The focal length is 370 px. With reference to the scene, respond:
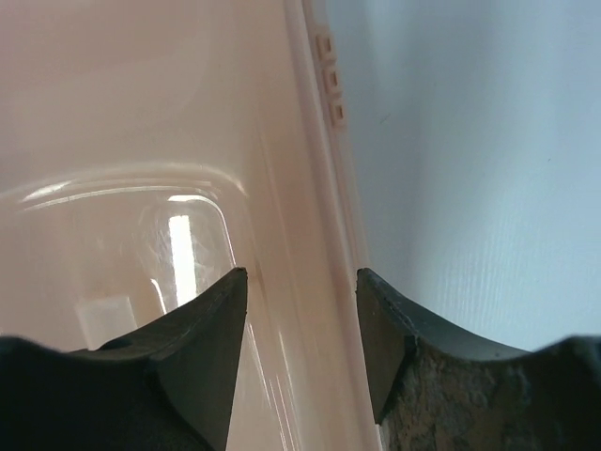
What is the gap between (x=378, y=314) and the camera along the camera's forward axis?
10.4 centimetres

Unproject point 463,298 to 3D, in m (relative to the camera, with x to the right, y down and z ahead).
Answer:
(0.141, 0.061, 0.324)

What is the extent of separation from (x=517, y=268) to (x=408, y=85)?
17.6 centimetres

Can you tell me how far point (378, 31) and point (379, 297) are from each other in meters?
0.25

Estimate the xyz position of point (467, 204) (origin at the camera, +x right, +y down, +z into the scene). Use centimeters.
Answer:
(13.5, -2.1, 30.2)

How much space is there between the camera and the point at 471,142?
0.945 feet

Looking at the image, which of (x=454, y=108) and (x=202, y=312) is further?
(x=454, y=108)

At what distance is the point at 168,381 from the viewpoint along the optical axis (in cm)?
6.4

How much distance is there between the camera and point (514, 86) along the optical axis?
0.889ft

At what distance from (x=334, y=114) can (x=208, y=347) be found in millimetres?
252

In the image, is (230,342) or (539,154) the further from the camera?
(539,154)

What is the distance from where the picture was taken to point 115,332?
0.602ft

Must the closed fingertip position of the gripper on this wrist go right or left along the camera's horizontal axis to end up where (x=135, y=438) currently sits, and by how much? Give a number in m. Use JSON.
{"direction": "left", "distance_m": 0.026}

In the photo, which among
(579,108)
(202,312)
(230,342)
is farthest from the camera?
(579,108)

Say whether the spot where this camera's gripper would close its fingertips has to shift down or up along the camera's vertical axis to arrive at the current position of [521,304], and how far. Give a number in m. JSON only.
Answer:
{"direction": "down", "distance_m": 0.046}

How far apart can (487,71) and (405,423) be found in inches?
10.85

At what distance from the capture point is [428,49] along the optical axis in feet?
0.91

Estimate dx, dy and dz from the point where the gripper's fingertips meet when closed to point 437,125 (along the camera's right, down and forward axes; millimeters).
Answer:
(107, -102, 142)

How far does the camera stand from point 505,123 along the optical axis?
27.9 centimetres

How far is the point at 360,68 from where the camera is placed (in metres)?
0.29

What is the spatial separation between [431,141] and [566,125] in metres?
0.10

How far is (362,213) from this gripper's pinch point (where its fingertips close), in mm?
185

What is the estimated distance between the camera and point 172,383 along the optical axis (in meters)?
0.07

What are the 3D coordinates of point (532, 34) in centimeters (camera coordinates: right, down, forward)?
(16.3, -13.9, 25.9)

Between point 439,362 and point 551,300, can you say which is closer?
point 439,362

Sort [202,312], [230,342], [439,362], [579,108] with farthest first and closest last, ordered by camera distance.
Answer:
[579,108] → [230,342] → [202,312] → [439,362]

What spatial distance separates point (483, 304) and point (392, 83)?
204mm
